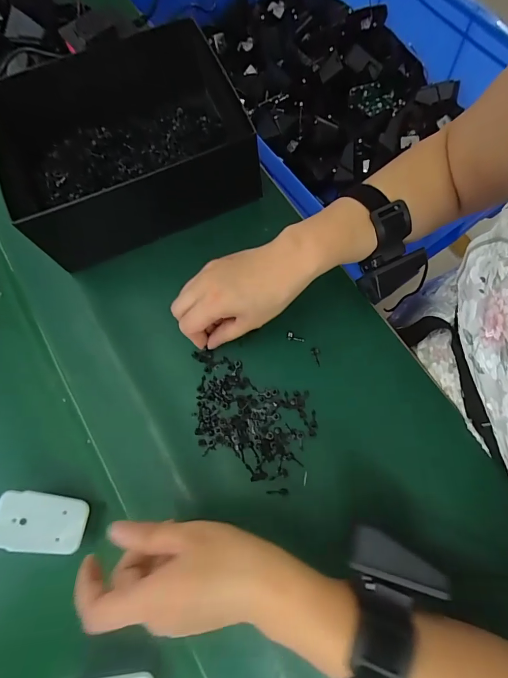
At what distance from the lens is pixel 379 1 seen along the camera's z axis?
619 mm

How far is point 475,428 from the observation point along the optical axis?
1.043ft

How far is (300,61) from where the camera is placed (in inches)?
24.92

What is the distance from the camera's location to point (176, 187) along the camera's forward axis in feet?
1.21

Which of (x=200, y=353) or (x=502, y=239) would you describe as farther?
(x=200, y=353)

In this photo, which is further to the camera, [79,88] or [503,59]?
[503,59]

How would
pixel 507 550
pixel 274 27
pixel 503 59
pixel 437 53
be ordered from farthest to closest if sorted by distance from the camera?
pixel 274 27
pixel 437 53
pixel 503 59
pixel 507 550

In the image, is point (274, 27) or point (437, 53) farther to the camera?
point (274, 27)

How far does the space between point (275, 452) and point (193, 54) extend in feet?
1.42

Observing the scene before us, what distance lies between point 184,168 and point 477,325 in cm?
28.1

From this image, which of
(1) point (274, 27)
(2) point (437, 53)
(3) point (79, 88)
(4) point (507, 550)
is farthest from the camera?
(1) point (274, 27)

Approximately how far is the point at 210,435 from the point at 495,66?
2.096ft

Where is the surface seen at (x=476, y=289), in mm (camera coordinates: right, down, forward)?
(144, -32, 234)

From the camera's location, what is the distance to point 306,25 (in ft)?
2.14

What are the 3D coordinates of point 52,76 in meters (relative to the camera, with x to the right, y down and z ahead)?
(-0.212, -0.277, 0.413)

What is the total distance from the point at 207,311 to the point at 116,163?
0.23 meters

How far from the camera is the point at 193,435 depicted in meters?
0.35

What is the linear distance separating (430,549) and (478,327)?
19.4 centimetres

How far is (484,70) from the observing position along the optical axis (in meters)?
0.53

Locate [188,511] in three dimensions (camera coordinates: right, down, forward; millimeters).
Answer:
(-55, 148, 322)

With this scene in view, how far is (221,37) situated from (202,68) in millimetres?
335

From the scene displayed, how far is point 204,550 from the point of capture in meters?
0.23

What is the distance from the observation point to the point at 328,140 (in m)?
0.59
